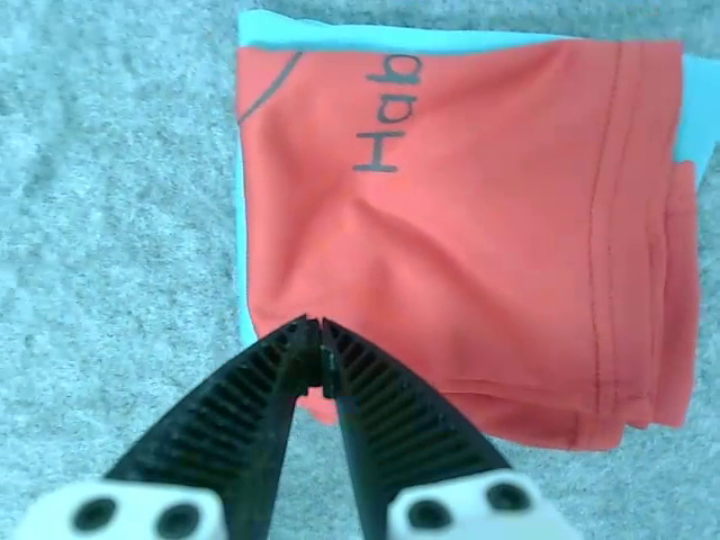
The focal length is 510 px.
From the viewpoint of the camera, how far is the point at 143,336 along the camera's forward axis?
229 millimetres

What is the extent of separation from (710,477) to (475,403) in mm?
169

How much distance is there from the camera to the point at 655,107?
0.167 meters

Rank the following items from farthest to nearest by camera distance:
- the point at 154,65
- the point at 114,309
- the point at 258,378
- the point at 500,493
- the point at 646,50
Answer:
the point at 114,309 → the point at 154,65 → the point at 646,50 → the point at 258,378 → the point at 500,493

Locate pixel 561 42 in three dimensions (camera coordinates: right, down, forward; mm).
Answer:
(68, -72, 167)

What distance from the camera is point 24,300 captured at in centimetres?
22.1

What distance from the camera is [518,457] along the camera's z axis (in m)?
0.260

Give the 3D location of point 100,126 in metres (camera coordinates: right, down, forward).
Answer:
(-0.097, -0.053, 0.197)

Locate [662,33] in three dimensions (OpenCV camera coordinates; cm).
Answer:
(11.6, -8.7, 19.2)

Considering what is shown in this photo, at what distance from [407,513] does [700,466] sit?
0.879 feet

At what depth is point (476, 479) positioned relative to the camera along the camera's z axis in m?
0.079

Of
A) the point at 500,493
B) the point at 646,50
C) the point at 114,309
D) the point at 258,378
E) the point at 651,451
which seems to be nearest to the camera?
the point at 500,493

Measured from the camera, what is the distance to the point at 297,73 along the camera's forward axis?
6.57 inches

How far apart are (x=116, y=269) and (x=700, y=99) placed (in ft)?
0.762

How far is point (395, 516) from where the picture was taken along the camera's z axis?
2.90 inches

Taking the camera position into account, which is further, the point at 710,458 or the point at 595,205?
the point at 710,458

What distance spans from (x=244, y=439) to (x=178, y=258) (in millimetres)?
139

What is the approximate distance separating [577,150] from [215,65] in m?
0.133

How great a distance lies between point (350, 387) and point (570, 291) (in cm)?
10.9

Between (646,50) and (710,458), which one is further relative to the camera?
(710,458)

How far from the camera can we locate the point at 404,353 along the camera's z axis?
188 mm

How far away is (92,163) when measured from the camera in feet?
0.662

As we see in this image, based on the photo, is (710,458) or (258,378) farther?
(710,458)
